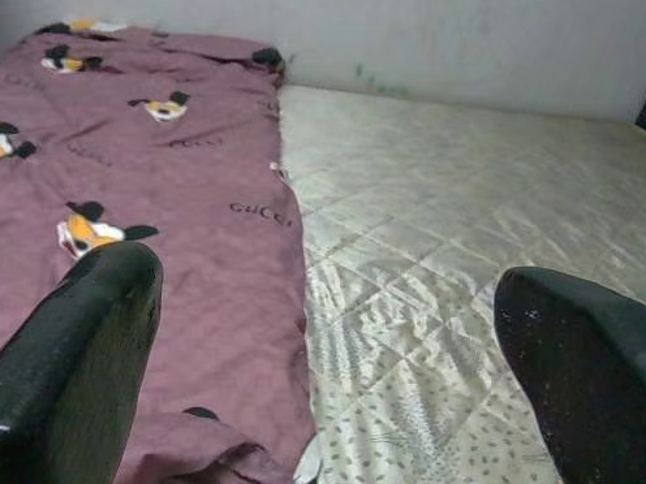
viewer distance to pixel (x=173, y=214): 0.77 m
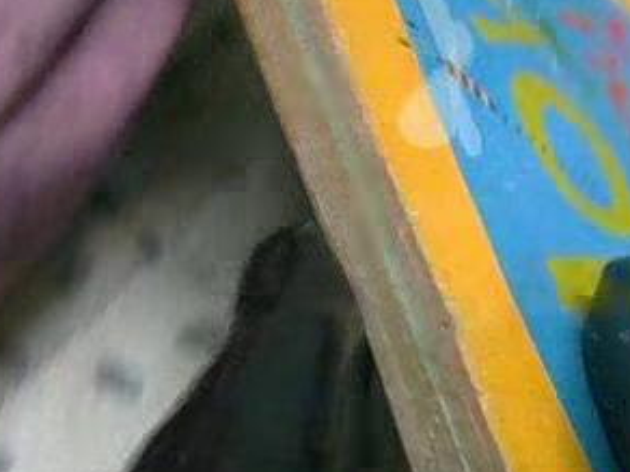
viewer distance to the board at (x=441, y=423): 0.08 m
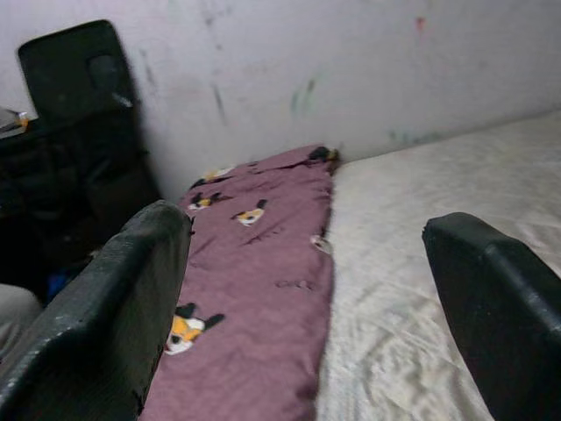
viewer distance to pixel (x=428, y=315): 0.57 m
